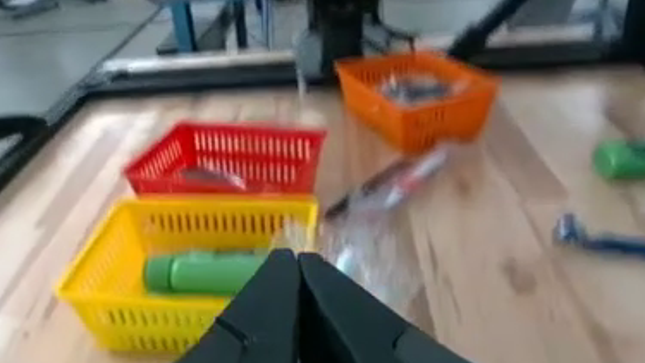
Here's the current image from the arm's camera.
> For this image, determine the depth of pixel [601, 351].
0.362 metres.
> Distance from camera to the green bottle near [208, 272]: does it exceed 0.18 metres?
Yes.
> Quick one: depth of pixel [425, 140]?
0.597 metres.
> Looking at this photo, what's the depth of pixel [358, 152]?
0.611 metres.
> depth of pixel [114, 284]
0.393 metres.
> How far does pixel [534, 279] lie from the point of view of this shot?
0.421 metres.
